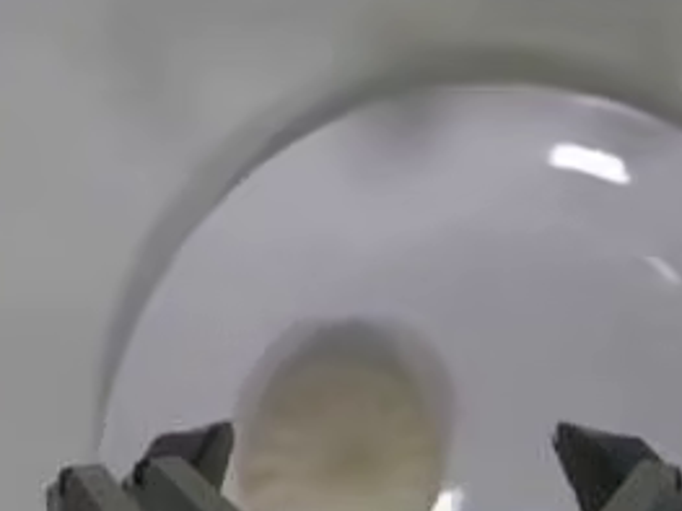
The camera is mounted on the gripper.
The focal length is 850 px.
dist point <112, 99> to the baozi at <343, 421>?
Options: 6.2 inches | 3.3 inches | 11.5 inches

6.2 inches

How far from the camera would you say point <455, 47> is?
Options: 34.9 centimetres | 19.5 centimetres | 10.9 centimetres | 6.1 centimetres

34.9 centimetres

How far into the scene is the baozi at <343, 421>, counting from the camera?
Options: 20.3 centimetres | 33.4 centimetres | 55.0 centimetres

33.4 centimetres

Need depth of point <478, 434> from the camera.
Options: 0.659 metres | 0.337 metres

0.337 metres

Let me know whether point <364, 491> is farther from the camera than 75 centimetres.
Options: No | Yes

No

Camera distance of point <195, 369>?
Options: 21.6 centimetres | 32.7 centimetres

32.7 centimetres

